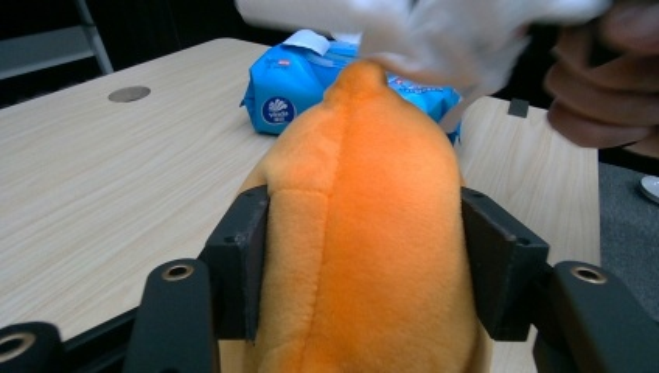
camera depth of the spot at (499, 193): 11.4 inches.
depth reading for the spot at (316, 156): 3.7 inches.
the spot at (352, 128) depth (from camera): 3.8 inches.
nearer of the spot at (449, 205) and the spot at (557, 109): The spot at (449, 205).
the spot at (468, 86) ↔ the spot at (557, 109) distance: 3.3 inches.
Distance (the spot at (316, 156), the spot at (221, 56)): 20.5 inches.
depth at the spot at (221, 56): 21.3 inches.
